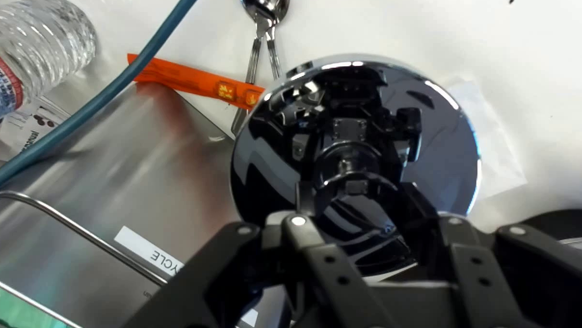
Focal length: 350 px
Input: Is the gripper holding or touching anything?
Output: It's over a shiny round object, but contact isn't clear
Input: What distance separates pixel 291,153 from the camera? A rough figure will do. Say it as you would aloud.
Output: Eighteen centimetres.
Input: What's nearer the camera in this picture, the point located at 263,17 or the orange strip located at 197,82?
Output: The point located at 263,17.
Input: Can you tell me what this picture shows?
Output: A dark gripper is over a shiny, reflective round object on a white surface, with metal cutlery, an orange strip, a clear plastic bottle, a blue cable and a metallic bin-like object nearby.
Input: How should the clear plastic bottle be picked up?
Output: Grip it gently around its side so the thin plastic doesn't get crushed.
